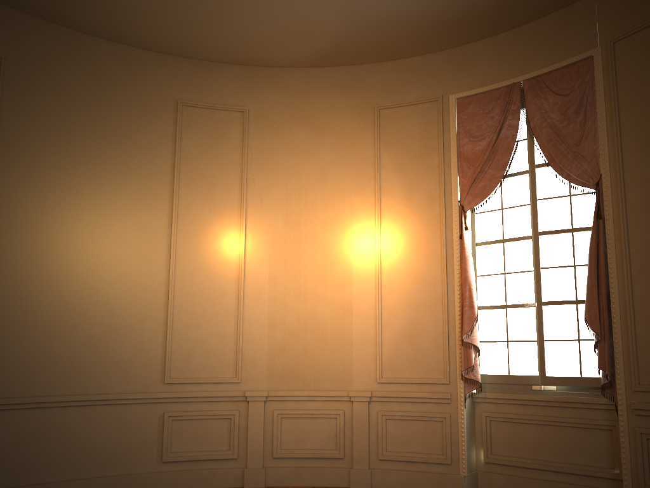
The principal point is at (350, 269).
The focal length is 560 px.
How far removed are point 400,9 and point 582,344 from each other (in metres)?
3.31

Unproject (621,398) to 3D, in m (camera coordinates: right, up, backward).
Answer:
(2.06, -0.97, -4.27)

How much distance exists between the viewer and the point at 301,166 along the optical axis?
19.2ft

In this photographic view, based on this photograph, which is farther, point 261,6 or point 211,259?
point 211,259

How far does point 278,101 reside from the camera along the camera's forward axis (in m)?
5.94

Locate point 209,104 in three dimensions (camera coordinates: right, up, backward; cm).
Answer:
(-146, 170, -578)

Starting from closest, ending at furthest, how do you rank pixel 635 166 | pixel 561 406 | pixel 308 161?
pixel 635 166 < pixel 561 406 < pixel 308 161

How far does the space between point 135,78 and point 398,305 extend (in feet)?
11.2

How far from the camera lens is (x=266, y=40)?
18.0 feet

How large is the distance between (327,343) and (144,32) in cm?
345

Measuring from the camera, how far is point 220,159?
227 inches

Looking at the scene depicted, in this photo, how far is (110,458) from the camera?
198 inches

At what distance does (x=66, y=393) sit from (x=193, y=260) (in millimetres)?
1625

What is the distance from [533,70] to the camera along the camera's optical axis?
511 centimetres

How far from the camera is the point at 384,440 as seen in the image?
17.4 ft

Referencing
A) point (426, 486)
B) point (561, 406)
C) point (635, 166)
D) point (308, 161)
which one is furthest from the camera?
point (308, 161)

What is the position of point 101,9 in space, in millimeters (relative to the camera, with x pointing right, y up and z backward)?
(-2219, 2309, -5001)

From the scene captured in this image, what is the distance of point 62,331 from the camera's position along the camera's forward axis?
16.2 ft

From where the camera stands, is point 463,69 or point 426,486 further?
point 463,69

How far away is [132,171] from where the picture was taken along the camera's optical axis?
17.8 feet

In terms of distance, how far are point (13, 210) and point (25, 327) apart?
100cm

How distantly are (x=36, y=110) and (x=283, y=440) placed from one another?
3.76 meters

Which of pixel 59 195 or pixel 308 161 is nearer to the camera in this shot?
pixel 59 195
